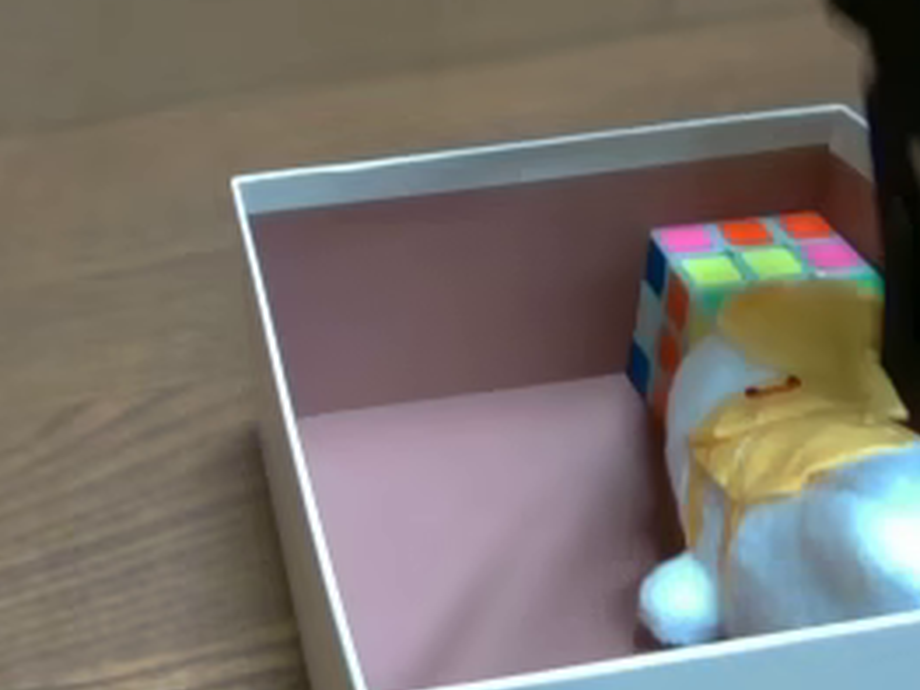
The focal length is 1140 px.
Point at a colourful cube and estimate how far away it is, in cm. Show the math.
Location: (711, 260)
Endpoints: (633, 336), (826, 223)
Span in the image = √((826 - 633)² + (336 - 223)²) = 224 px
Actual span ≈ 6.7 cm
Distance from the camera = focal length · actual span / span in the image = 1140 · 6.7 / 224 = 34.1 cm
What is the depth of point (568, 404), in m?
0.376
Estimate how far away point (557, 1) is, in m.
0.614
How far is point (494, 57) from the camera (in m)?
0.622
